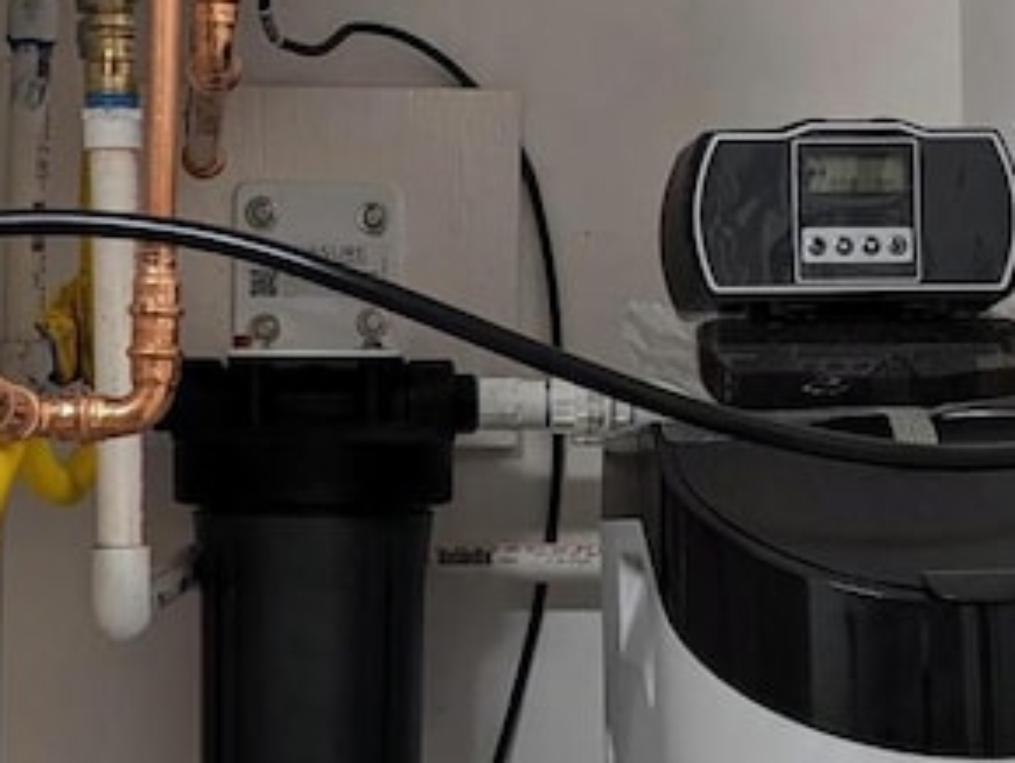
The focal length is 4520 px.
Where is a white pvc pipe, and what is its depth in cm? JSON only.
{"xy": [113, 379], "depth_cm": 224.9}
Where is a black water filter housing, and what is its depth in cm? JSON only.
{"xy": [316, 603], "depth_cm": 240.6}
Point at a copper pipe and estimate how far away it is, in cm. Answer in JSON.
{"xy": [152, 260], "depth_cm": 218.0}
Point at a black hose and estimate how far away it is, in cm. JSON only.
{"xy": [596, 369], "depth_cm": 205.4}
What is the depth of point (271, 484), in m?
2.40
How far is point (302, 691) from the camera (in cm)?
241.0
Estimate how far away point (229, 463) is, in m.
2.40
